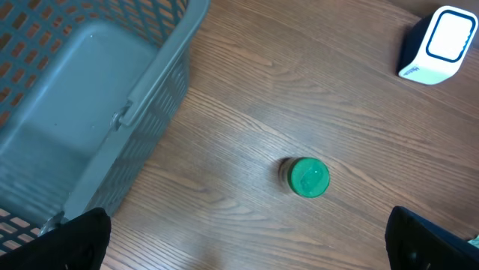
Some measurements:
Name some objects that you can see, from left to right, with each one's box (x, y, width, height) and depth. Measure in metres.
1. gray plastic basket: [0, 0, 209, 225]; 0.460 m
2. green-lidded jar: [279, 158, 51, 40]; 0.394 m

